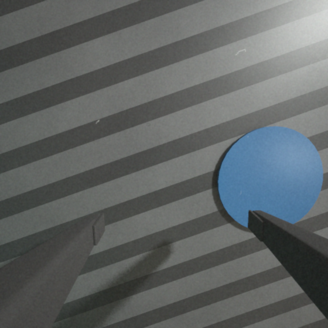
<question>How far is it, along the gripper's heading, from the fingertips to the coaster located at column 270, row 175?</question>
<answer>1.7 inches</answer>
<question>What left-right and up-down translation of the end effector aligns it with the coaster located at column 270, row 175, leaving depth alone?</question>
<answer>3.4 inches right, 0.9 inches up</answer>
